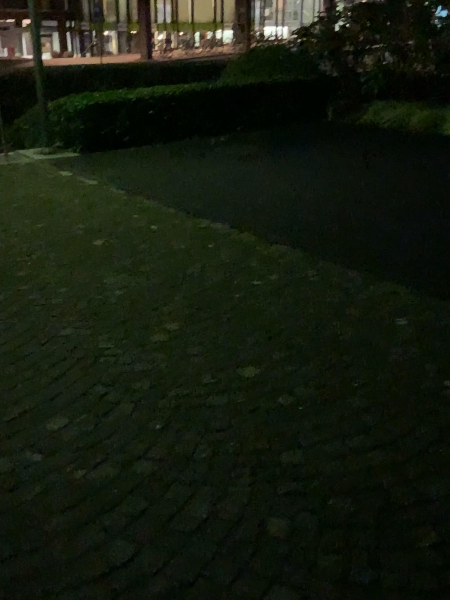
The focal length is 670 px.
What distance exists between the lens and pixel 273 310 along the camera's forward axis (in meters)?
3.85

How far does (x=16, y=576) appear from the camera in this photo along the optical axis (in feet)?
6.48

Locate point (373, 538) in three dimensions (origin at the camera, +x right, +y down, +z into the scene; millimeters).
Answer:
(476, 767, 2113)

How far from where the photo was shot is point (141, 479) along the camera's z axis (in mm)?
2418

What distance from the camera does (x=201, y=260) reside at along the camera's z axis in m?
4.64

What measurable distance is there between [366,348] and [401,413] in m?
0.63

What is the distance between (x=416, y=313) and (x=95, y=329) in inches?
71.6

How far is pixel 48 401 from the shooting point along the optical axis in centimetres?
293

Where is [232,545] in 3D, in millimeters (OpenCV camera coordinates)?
(24, 780, 2096)

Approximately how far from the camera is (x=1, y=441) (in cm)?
264

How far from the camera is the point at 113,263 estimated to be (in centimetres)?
459

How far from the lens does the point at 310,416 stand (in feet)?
9.15

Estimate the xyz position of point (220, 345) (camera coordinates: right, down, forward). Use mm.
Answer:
(-26, 232, 3433)

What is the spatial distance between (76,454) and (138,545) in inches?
22.8

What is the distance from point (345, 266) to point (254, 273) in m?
0.64

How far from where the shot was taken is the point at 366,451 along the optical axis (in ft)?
8.39

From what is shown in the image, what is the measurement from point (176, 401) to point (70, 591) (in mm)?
1103
